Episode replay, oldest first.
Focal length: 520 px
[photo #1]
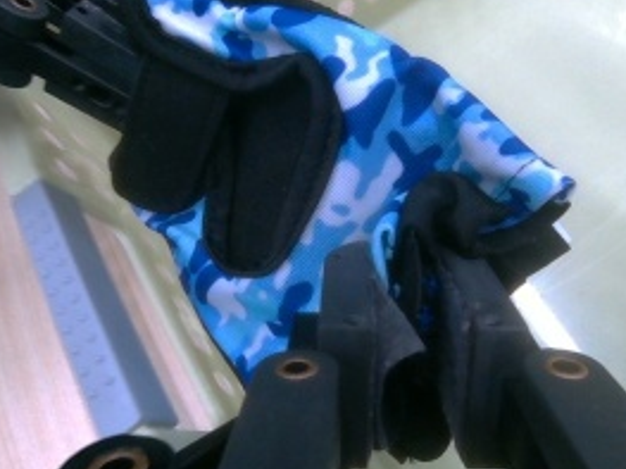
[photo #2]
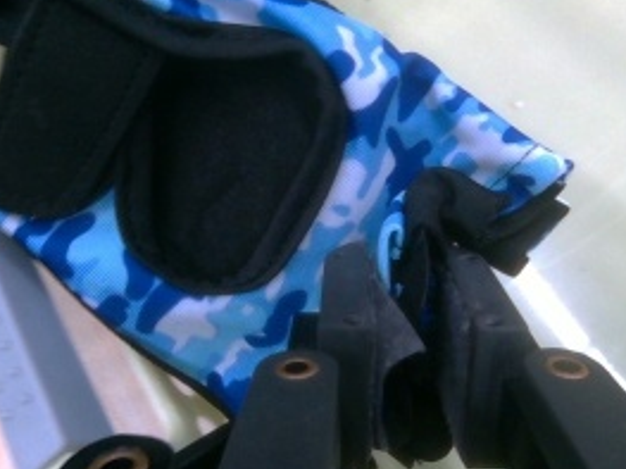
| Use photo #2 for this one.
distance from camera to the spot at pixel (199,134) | 0.090m |
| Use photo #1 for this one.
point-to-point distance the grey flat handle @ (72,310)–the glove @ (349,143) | 0.078m |
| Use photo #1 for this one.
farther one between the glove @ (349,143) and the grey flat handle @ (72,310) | the grey flat handle |
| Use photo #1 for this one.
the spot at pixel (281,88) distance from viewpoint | 0.102m |
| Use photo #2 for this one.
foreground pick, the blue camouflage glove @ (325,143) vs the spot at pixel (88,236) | the blue camouflage glove @ (325,143) |
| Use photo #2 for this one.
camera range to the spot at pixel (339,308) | 0.074m |
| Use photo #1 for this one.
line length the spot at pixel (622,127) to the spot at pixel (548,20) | 0.064m |
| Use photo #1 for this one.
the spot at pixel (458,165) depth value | 0.082m |
